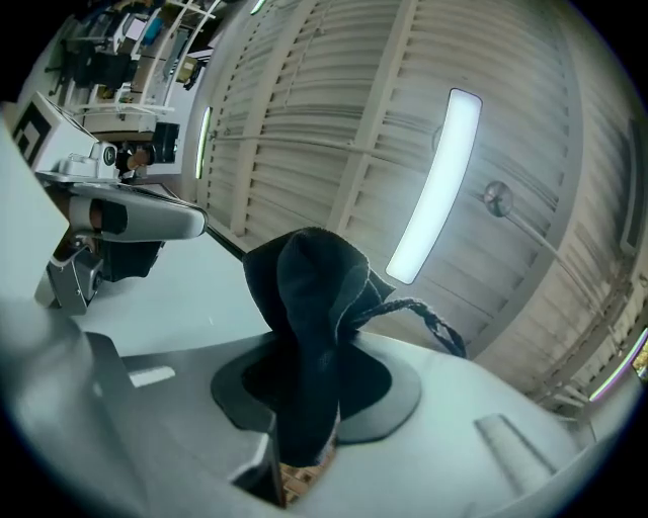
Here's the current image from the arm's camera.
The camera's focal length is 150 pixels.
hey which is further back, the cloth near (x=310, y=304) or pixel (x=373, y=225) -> pixel (x=373, y=225)
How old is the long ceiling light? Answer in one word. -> Unknown
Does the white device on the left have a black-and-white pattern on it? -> Yes, it has a black-and-white pattern on it.
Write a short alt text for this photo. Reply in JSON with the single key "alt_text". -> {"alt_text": "Fisheye view from a gripper of a bunched-up dark cloth item with a dangling cord, in a room with a ribbed pale ceiling"}
